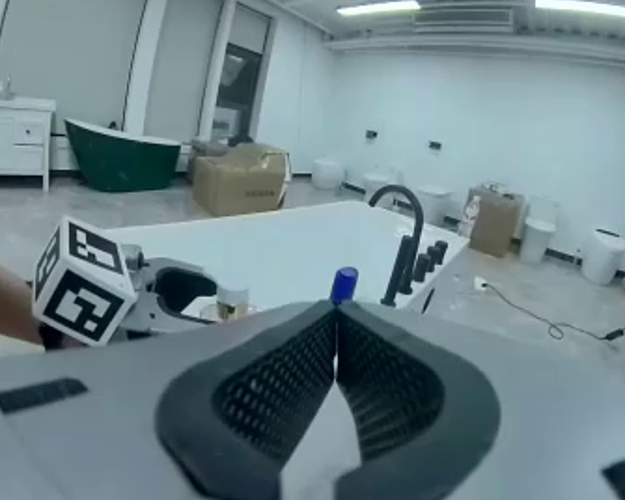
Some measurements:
closest to lens, the spot at (411,27) or the spot at (541,75):
The spot at (541,75).
closest to lens, the spot at (303,6) or the spot at (512,222):
The spot at (512,222).
closest to lens, the spot at (532,111) or the spot at (521,2):
The spot at (521,2).
point-to-point distance the spot at (303,6)–the spot at (541,75):
3.50 m.
the spot at (245,90) range from camera:
3.66 m.
